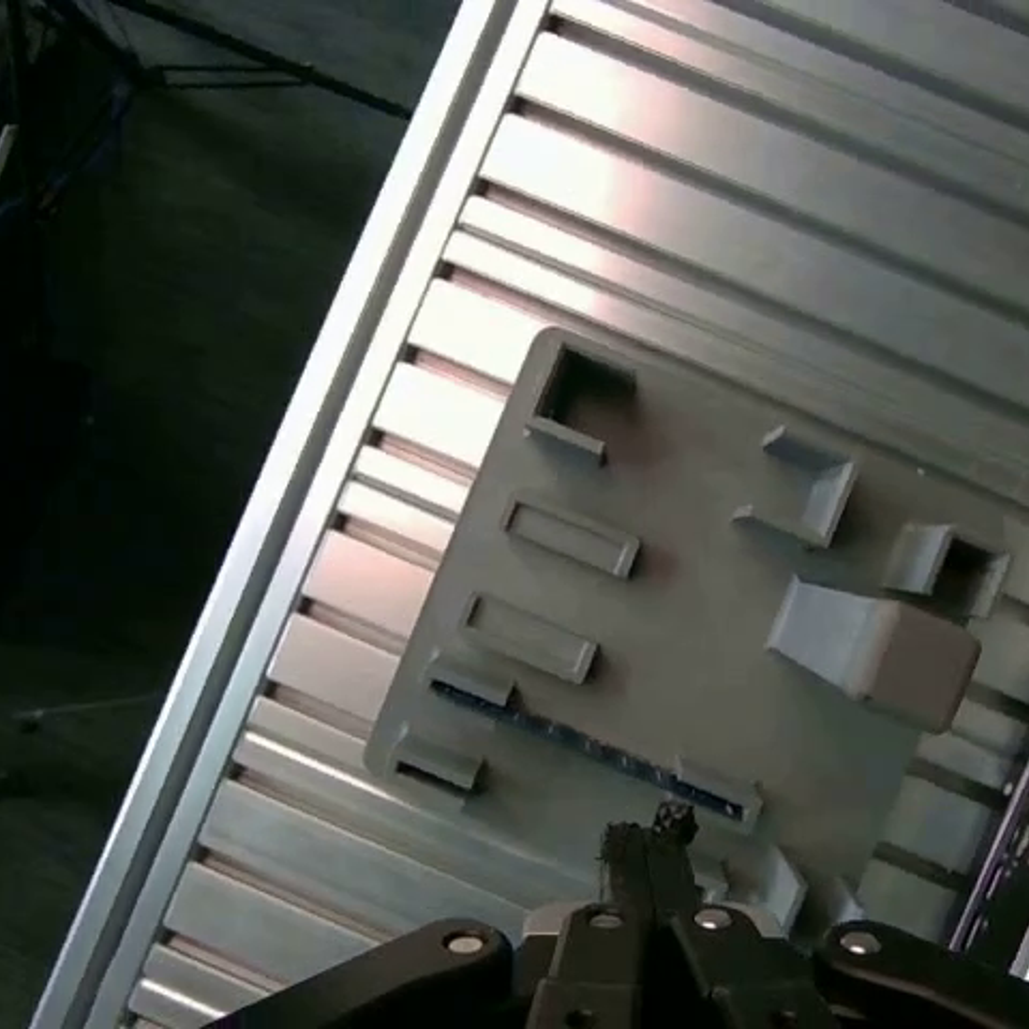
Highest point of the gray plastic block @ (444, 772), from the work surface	0.031 m
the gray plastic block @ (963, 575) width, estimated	0.046 m
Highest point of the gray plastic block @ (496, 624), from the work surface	0.019 m
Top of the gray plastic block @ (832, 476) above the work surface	0.047 m
